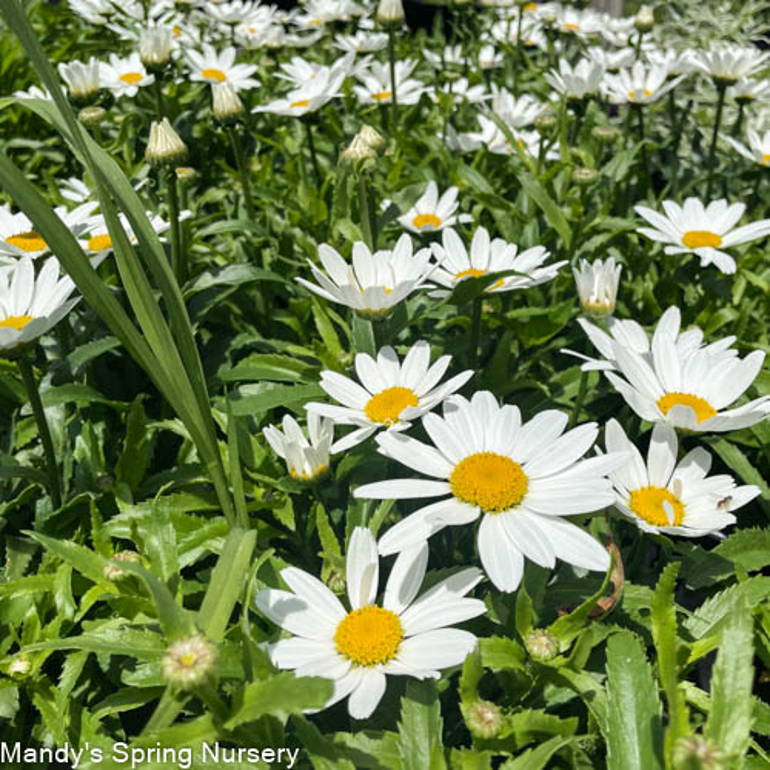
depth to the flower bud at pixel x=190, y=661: 31 centimetres
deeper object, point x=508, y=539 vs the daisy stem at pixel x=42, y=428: the daisy stem at pixel x=42, y=428
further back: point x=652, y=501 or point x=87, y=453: point x=87, y=453
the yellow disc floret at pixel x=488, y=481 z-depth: 37 centimetres
